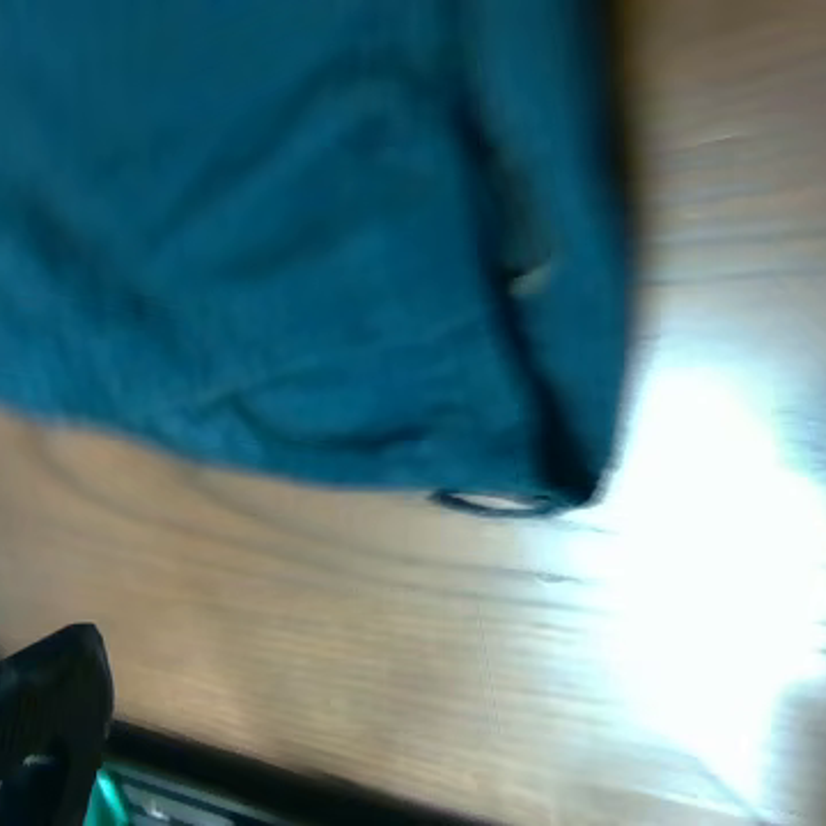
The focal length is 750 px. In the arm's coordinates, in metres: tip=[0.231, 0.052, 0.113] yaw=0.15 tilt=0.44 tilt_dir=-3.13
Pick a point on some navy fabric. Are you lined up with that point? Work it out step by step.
Navy fabric: pixel (214, 226)
Where the gripper would land: (669, 383)
Offset right in the picture ≈ -0.154 m
Offset up in the picture ≈ 0.033 m
Picture right, in the arm's axes = (cos(yaw), sin(yaw)) = (cos(0.15), sin(0.15)) = (0.989, 0.149)
Picture up, in the arm's axes = (-sin(yaw), cos(yaw)) = (-0.149, 0.989)
Move = offset right × picture right + offset up × picture up = -0.154 × (0.989, 0.149) + 0.033 × (-0.149, 0.989) = (-0.157, 0.010) m
Goal = tip + move = (0.231, 0.052) + (-0.157, 0.010) = (0.074, 0.062) m
Length of the move = √((-0.157)² + 0.010²) = 0.157 m
Lined up (within 0.02 m)? 0.157 ≥ 0.02, so no
